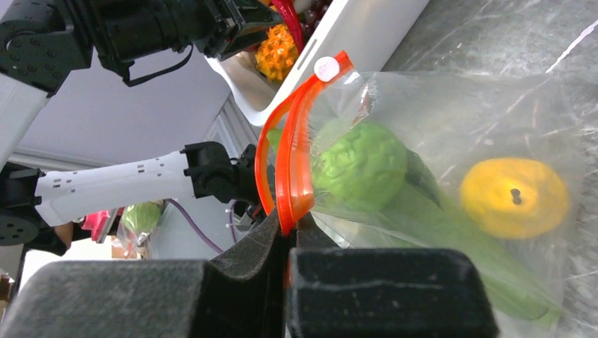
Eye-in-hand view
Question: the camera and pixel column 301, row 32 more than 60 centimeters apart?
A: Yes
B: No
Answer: B

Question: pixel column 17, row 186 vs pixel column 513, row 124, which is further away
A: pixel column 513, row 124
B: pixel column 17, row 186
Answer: B

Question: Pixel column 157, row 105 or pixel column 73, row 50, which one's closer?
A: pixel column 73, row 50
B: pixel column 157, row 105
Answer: A

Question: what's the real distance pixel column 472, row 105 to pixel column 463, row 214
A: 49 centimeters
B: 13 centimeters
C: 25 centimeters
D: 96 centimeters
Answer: B

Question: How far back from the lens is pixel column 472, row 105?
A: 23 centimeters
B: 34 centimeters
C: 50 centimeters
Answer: B

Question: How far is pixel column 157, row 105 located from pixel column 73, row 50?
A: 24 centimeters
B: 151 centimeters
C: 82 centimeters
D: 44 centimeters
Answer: D

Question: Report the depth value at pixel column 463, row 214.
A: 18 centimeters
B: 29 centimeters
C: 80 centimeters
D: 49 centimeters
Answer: B

